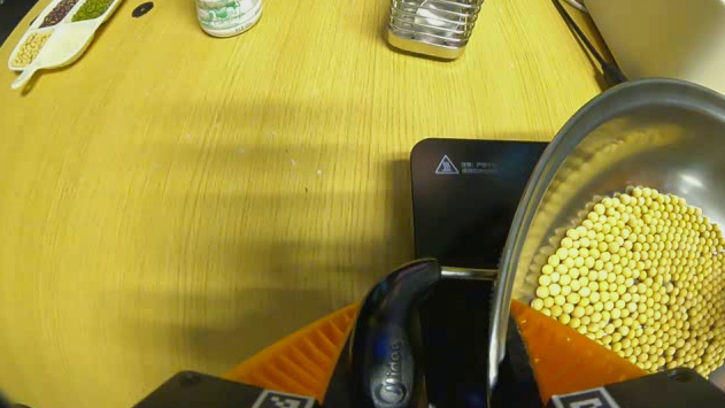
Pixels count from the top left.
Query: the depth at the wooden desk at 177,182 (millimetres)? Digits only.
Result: 247
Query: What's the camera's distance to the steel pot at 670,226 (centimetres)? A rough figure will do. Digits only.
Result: 18
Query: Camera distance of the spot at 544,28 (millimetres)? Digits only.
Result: 321
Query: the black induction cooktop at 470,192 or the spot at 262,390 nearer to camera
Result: spot at 262,390
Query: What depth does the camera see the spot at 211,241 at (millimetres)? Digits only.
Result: 230
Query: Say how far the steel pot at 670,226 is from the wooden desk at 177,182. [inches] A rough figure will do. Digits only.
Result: 13
